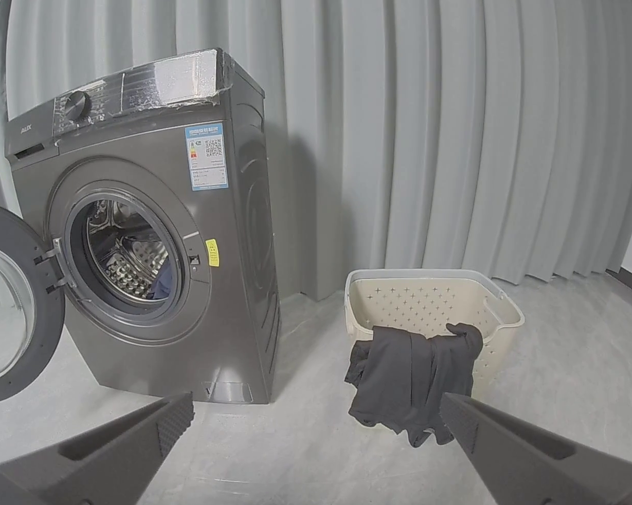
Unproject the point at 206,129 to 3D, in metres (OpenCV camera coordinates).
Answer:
(-0.180, -0.206, 0.404)

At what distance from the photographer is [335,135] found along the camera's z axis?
0.970 meters

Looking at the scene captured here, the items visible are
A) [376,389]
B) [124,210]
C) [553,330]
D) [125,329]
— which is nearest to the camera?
[376,389]

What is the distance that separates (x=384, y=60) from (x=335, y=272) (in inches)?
34.08

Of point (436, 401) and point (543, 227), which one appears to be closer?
point (436, 401)

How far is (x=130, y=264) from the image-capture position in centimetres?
80.4

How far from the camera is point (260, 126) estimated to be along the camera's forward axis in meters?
0.698

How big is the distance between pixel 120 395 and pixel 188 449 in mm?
333

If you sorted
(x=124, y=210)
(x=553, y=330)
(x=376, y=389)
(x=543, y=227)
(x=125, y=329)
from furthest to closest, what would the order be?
1. (x=543, y=227)
2. (x=553, y=330)
3. (x=124, y=210)
4. (x=125, y=329)
5. (x=376, y=389)

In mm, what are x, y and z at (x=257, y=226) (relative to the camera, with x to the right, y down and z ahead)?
(-137, -61, 619)

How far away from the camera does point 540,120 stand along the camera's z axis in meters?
0.915

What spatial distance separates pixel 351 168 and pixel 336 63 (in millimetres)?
405

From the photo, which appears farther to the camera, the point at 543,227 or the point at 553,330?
the point at 543,227

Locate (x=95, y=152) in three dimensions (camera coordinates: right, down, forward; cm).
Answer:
(-42.2, -19.6, 40.4)

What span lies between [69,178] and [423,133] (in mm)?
1088

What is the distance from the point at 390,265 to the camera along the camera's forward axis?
3.928ft

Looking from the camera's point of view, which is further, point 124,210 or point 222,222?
point 124,210

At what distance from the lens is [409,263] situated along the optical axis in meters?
1.138

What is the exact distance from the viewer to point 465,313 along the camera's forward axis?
2.295 feet

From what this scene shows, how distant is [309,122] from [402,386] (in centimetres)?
86.8

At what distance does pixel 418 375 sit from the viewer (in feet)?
1.456

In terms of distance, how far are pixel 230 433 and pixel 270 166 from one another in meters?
0.878

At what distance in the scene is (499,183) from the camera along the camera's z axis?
102.0 centimetres
